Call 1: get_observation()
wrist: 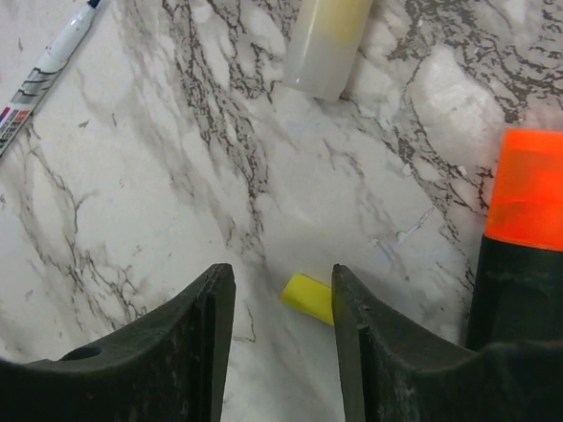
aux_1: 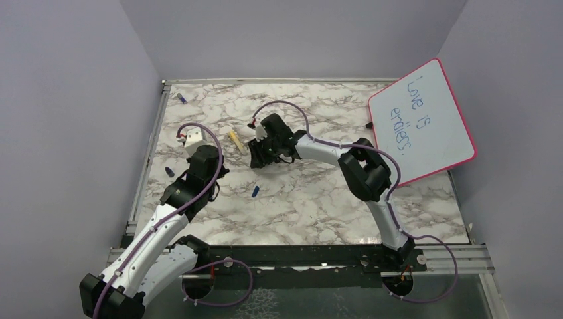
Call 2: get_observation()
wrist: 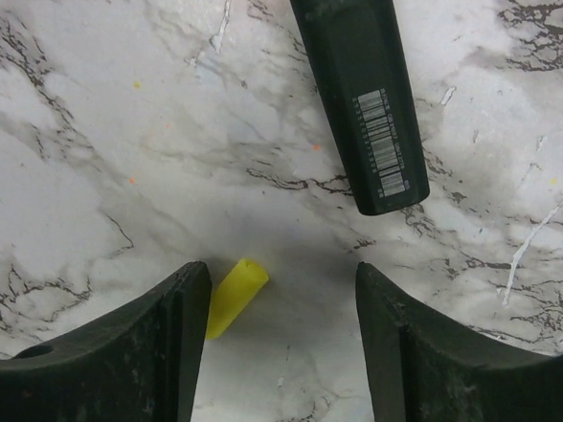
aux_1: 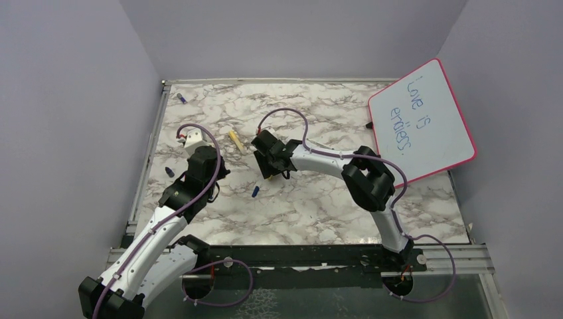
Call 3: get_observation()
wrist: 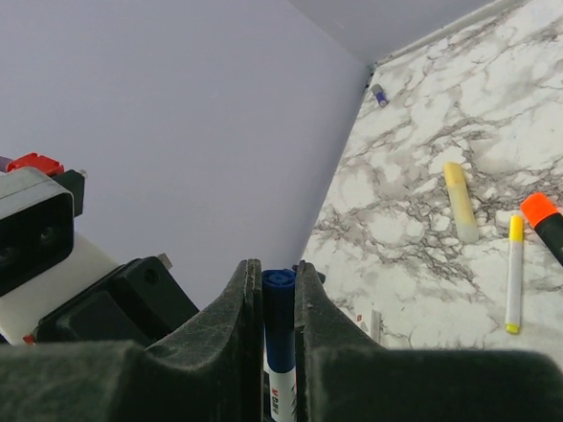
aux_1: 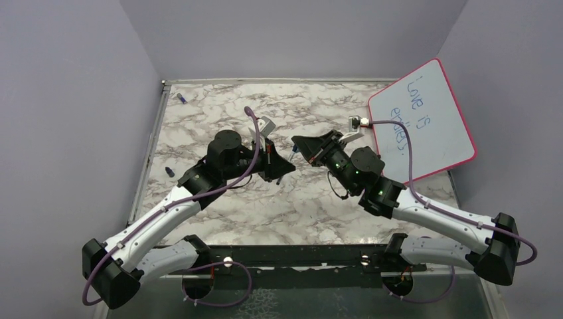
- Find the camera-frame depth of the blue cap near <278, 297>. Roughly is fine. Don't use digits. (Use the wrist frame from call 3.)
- One hundred twenty-eight millimetres.
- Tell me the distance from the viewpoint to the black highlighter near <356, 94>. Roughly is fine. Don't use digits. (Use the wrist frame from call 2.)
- One hundred nineteen millimetres.
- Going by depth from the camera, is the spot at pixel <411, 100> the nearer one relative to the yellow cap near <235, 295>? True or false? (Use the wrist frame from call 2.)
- True.
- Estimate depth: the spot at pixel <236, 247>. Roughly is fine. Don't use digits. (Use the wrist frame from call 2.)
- One hundred fifty millimetres.
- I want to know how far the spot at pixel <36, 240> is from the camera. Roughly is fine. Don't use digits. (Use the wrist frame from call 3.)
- One hundred seventy-three millimetres.
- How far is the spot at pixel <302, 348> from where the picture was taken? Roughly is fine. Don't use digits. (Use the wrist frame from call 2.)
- One hundred sixty-two millimetres.
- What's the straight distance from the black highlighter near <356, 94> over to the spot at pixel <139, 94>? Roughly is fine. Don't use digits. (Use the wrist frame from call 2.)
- Seventy millimetres.
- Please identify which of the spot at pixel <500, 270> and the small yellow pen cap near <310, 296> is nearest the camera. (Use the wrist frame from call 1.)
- The spot at pixel <500, 270>.
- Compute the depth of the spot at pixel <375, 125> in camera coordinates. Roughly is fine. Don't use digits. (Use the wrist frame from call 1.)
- One hundred forty-three millimetres.
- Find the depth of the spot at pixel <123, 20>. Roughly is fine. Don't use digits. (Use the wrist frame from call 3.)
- Six hundred eighty millimetres.
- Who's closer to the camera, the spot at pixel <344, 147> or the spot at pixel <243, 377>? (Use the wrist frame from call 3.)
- The spot at pixel <243, 377>.
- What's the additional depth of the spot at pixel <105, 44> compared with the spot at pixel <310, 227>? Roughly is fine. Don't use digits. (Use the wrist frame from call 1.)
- Thirty millimetres.
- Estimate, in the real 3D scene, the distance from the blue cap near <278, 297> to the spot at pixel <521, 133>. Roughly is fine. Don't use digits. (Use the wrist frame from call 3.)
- Four hundred sixty millimetres.
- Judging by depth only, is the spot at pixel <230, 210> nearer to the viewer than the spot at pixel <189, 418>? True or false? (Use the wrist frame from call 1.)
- False.
